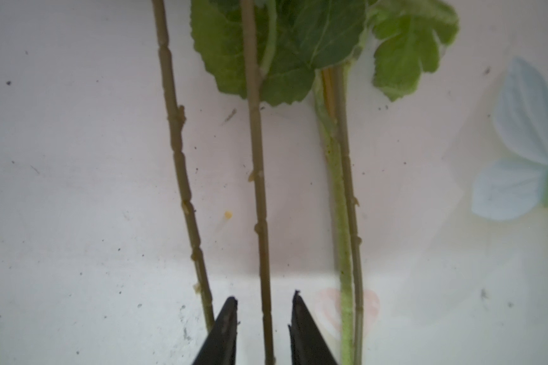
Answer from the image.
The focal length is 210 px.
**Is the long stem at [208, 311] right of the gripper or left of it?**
left

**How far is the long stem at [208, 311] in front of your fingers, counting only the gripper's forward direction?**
16 millimeters

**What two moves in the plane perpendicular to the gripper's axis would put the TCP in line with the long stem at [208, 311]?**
left: 32 millimeters, down: 28 millimeters

